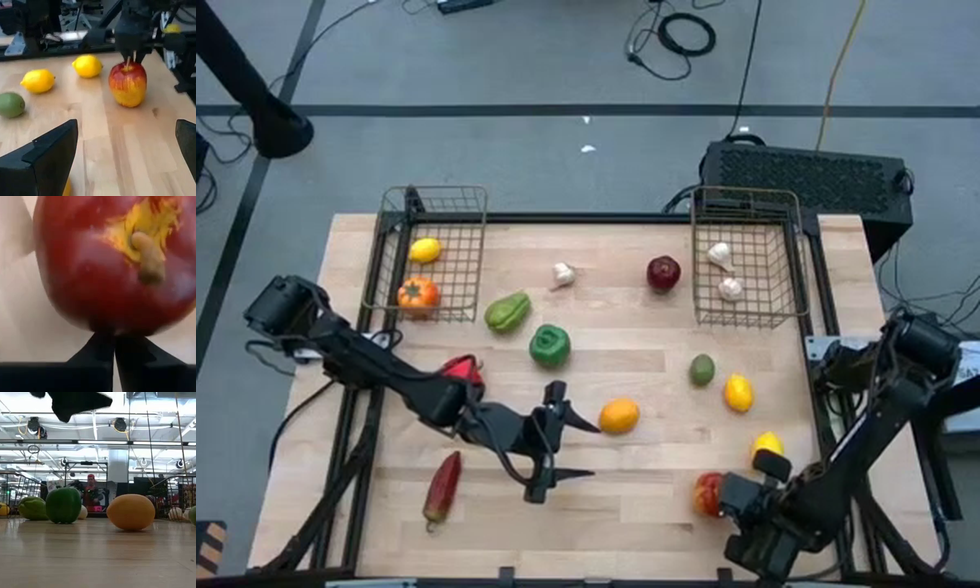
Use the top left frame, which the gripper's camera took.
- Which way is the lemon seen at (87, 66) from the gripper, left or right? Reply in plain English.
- To reach the lemon seen at (87, 66), the hand has to go left.
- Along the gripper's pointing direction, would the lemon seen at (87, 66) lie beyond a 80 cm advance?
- no
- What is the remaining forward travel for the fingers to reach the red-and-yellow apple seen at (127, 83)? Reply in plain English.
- Depth-wise, along the approach, the red-and-yellow apple seen at (127, 83) lies in front of the fingers by 209 mm.
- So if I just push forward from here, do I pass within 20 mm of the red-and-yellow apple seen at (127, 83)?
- no
